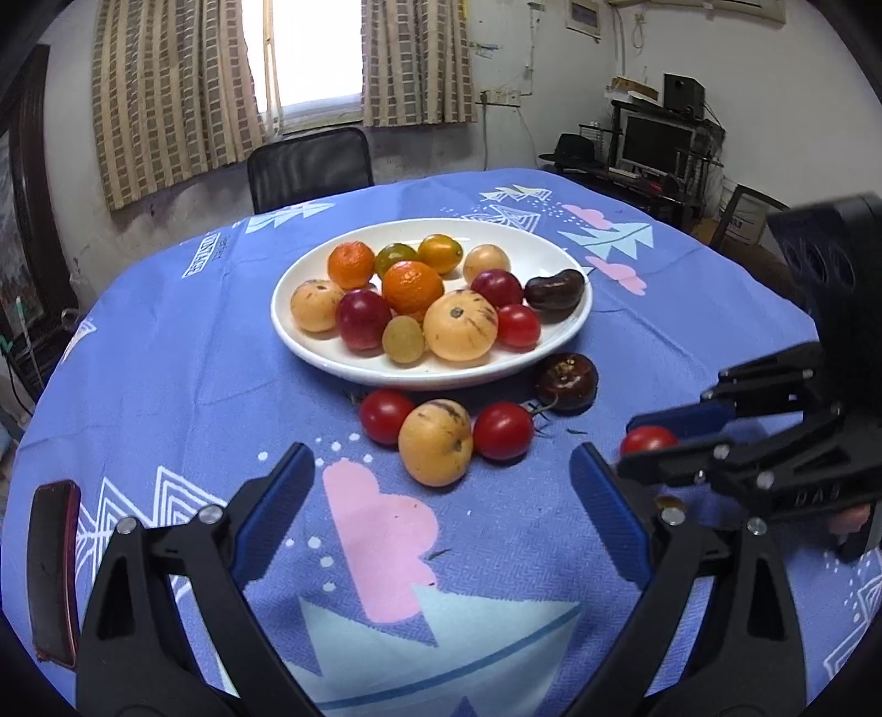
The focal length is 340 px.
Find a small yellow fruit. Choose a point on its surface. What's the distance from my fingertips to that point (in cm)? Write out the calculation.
Where the fingertips would meet: at (440, 438), depth ≈ 13.1 cm
Small yellow fruit: at (436, 432), depth ≈ 14.7 cm
Forward = object depth − fingertip depth = 14.7 − 13.1 = 1.6 cm
Right of the fingertips ≈ -0.2 cm
Down from the fingertips ≈ 0.1 cm
Distance = √(forward² + right² + down²) = √(1.6² + (-0.2)² + 0.1²) = 1.6 cm
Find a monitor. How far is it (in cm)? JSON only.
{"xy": [650, 145], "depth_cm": 123.1}
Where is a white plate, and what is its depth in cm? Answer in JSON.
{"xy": [534, 257], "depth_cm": 31.3}
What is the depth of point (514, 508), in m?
0.149
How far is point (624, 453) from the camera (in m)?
0.137
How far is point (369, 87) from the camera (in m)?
0.931
